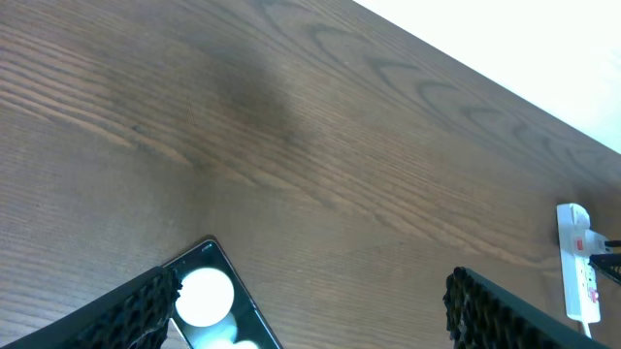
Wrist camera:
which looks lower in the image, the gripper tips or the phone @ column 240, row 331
The phone @ column 240, row 331 is lower in the image.
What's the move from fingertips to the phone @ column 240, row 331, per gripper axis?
It needs 75mm to the left, 215mm down and 148mm forward.
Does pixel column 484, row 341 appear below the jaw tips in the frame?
Yes.
